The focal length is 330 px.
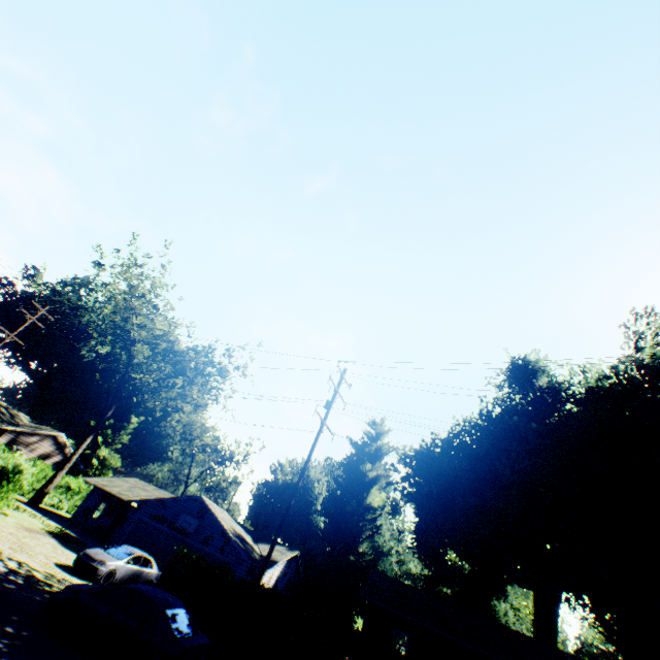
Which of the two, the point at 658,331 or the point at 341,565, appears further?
the point at 341,565

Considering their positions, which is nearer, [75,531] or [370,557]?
[75,531]

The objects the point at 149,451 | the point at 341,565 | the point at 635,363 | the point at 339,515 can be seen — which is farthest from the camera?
the point at 149,451

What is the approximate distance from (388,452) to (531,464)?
24.0 m

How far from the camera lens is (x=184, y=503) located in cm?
2564

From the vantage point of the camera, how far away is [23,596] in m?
10.4

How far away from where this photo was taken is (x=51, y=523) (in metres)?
25.9

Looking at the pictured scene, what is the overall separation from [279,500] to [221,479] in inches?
420

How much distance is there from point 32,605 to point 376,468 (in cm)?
3778

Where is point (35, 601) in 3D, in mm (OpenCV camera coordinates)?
(-9340, 8620, 10469)

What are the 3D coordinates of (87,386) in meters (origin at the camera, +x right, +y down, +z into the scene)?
(-42.18, 9.76, 57.31)

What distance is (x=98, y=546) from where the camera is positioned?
26109mm

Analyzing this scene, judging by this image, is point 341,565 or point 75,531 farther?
point 341,565

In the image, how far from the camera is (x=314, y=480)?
5506 centimetres

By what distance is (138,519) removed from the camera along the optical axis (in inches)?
1002

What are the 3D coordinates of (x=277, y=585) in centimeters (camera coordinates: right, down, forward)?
(-459, 2249, 2908)

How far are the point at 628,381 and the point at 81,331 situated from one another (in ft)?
267

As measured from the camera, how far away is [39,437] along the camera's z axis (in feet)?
129

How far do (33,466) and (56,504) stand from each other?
22075mm

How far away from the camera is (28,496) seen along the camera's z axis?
33.5 metres

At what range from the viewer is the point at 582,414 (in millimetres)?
31391

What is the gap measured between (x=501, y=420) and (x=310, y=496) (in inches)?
1606

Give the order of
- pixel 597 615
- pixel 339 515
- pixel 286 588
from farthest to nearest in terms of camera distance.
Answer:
pixel 339 515 > pixel 286 588 > pixel 597 615
